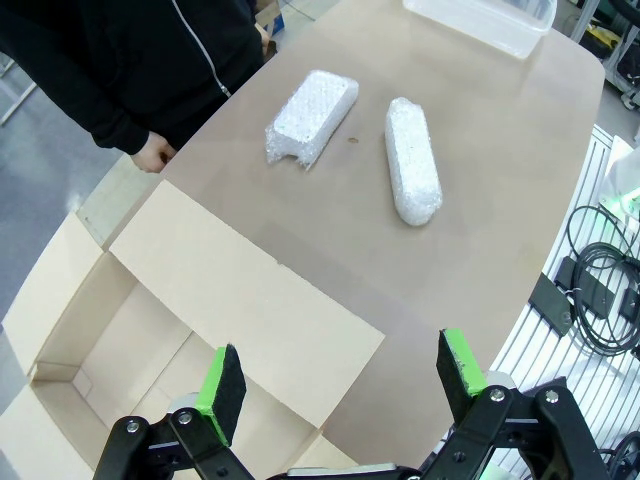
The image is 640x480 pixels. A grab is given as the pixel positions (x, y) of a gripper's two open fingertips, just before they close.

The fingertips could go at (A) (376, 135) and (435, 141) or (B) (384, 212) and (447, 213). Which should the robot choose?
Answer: A

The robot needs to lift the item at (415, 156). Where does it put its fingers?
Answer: [[379, 163], [438, 153]]

